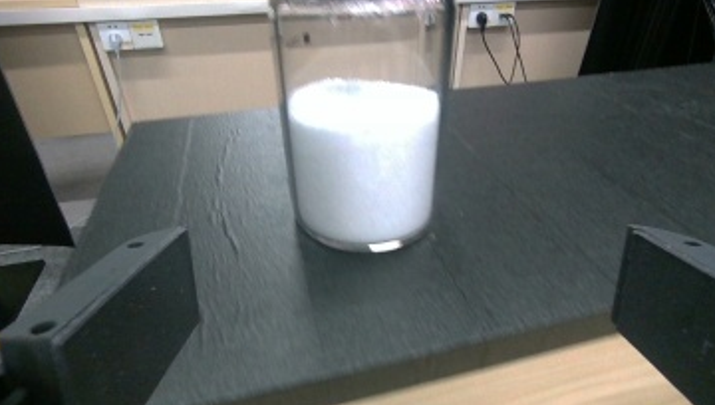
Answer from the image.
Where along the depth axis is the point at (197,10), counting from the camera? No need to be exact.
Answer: 1.3m
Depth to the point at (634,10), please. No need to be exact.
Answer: 1.3m
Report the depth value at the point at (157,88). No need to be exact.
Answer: 1.4m
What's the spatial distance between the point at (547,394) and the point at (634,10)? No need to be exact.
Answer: 1.4m
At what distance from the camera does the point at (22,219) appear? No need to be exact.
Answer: 1.2m
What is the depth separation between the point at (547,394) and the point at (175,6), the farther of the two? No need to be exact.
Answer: 1.0m
